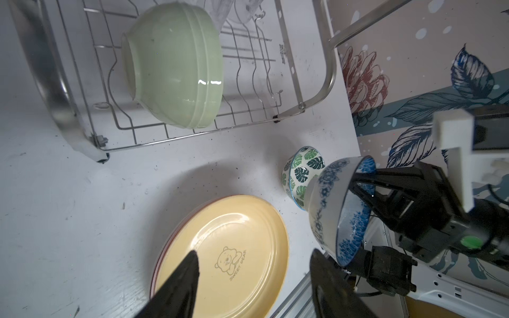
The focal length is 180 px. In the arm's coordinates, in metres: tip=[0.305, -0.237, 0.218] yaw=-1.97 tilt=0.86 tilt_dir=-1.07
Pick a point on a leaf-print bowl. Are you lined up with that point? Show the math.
Leaf-print bowl: at (305, 164)
Going straight down, the gripper lands at: (166, 214)
Offset right in the picture ≈ 0.253 m
Offset up in the picture ≈ 0.079 m
Picture right, in the arm's axes = (cos(yaw), sin(yaw)) = (cos(-1.97), sin(-1.97)) = (-0.389, -0.921)
Picture up, in the arm's axes = (-sin(yaw), cos(yaw)) = (0.921, -0.389)
Move = offset right × picture right + offset up × picture up = 0.253 × (-0.389, -0.921) + 0.079 × (0.921, -0.389) = (-0.026, -0.264) m
Goal = tip + move = (0.305, -0.237) + (-0.026, -0.264) = (0.279, -0.501) m
Length of the move = √((-0.026)² + (-0.264)²) = 0.265 m
Lined up (within 0.02 m)? 0.265 ≥ 0.02, so no
